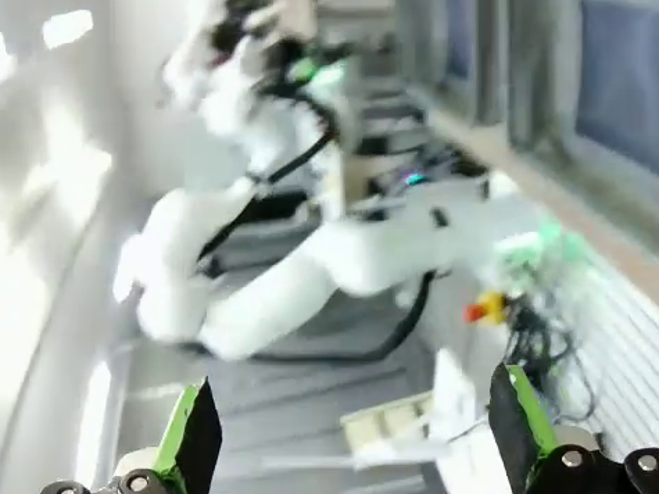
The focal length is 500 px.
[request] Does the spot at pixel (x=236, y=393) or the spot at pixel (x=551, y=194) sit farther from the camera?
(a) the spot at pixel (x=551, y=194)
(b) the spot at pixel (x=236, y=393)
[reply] b
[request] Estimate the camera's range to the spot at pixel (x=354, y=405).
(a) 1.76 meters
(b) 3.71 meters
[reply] b
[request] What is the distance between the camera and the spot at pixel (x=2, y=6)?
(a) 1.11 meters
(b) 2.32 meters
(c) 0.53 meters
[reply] b
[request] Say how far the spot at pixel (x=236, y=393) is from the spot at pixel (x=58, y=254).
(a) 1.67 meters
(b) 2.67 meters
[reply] a
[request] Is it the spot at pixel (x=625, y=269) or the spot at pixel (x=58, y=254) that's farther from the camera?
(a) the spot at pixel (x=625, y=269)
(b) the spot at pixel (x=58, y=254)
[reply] b
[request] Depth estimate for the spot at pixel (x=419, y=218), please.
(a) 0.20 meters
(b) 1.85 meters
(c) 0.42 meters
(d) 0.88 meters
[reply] d
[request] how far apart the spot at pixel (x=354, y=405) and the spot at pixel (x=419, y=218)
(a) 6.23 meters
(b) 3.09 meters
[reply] b
